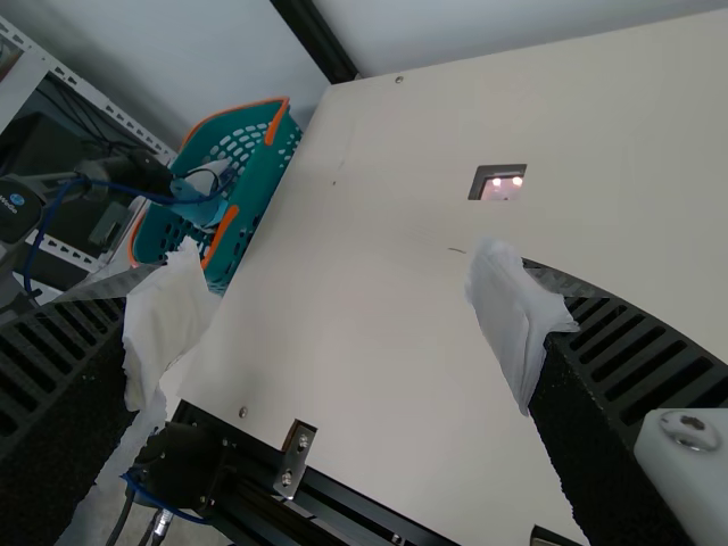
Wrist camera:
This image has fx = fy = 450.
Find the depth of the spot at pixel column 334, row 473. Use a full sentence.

Relative to the camera, the spot at pixel column 334, row 473 sits at a depth of 47.7 centimetres.

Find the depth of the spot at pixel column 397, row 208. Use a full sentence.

Relative to the camera, the spot at pixel column 397, row 208 sits at a depth of 60.0 centimetres.

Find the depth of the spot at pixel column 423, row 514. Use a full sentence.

Relative to the camera, the spot at pixel column 423, row 514 sits at a depth of 41.2 centimetres.

